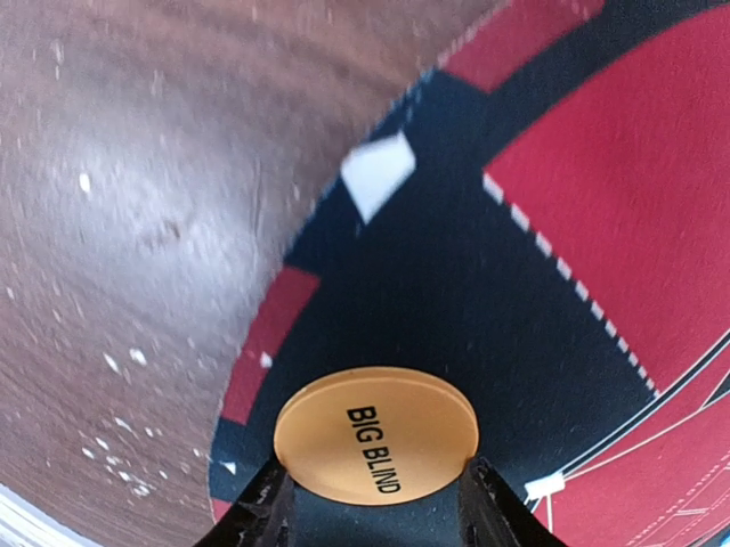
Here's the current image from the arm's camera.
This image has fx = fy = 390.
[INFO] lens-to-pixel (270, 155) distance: 6.2 cm
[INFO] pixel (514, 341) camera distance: 7.7 cm
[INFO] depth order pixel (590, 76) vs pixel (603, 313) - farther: pixel (603, 313)
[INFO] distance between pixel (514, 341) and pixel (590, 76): 5.4 cm
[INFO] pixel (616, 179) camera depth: 6.2 cm
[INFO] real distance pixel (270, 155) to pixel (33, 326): 8.2 cm
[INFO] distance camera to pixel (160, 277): 7.1 cm
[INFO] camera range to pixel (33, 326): 7.6 cm
